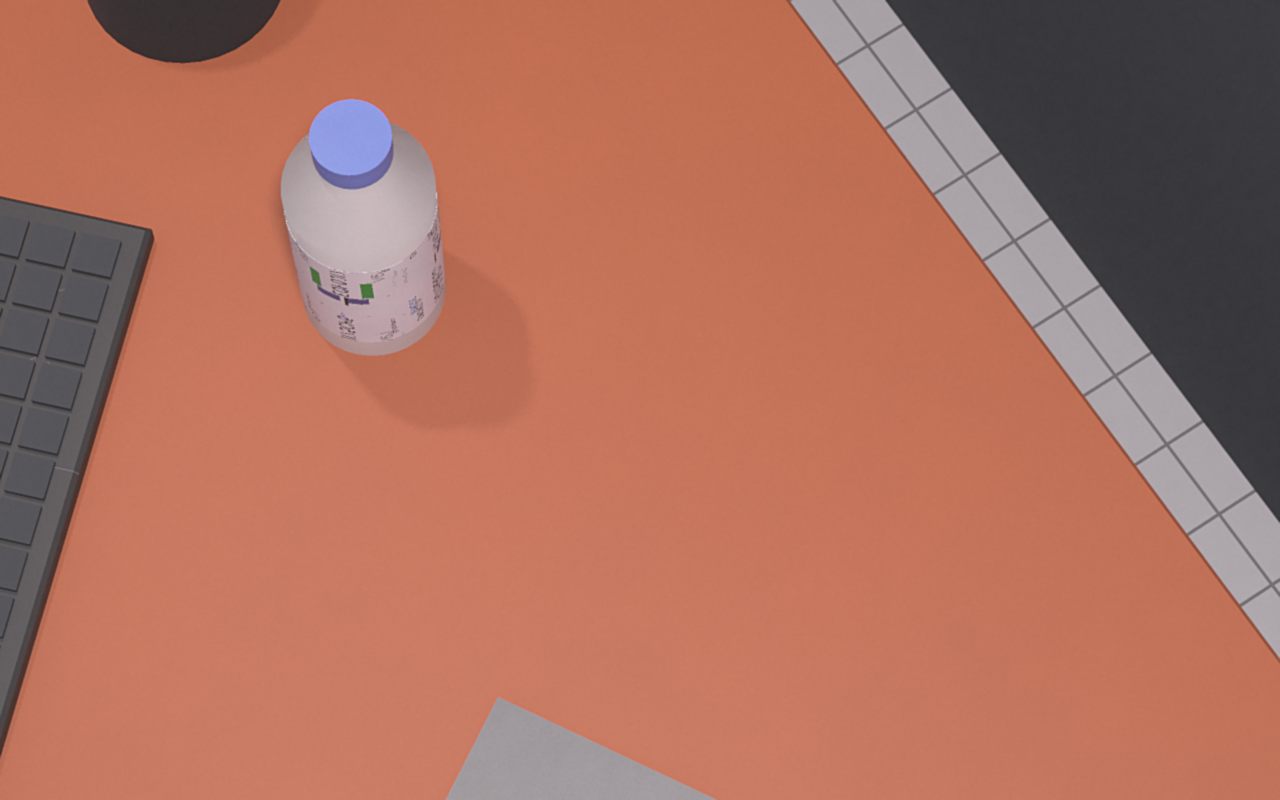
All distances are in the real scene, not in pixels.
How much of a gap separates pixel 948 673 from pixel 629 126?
0.262m

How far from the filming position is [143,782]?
135.2cm

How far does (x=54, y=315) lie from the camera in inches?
55.17

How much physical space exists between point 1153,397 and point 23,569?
885 millimetres

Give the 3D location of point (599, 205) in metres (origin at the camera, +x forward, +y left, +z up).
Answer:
(1.436, 0.016, 0.079)

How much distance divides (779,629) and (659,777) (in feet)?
0.250

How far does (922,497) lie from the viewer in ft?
4.577

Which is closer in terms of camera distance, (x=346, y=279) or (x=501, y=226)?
(x=346, y=279)

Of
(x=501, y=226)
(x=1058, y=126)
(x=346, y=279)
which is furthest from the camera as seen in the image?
(x=1058, y=126)

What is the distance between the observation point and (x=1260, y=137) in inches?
69.48

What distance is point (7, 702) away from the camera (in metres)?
1.348

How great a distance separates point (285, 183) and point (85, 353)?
0.128 m

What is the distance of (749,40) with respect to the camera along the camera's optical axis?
146.2 centimetres

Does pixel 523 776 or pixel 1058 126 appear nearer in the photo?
pixel 523 776

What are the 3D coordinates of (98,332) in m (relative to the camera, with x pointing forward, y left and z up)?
(1.399, 0.214, 0.027)

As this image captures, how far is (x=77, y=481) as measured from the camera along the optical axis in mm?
1381

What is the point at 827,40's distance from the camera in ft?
7.022

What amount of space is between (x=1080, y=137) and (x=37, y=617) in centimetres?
81.8

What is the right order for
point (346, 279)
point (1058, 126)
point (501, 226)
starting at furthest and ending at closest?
point (1058, 126)
point (501, 226)
point (346, 279)

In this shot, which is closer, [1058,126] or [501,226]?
[501,226]

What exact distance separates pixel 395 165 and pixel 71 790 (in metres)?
0.272

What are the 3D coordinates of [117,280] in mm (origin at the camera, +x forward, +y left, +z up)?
(1407, 207, 47)

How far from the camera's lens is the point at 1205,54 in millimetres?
1769
